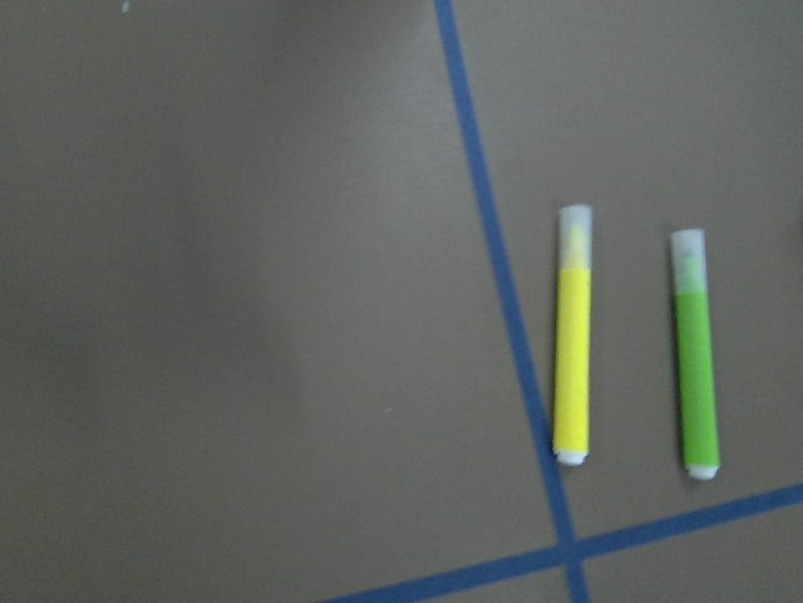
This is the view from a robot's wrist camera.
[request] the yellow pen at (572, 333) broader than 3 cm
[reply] No
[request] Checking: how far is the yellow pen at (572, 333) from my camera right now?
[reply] 29.7 cm
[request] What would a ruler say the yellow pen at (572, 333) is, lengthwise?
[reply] 13.6 cm
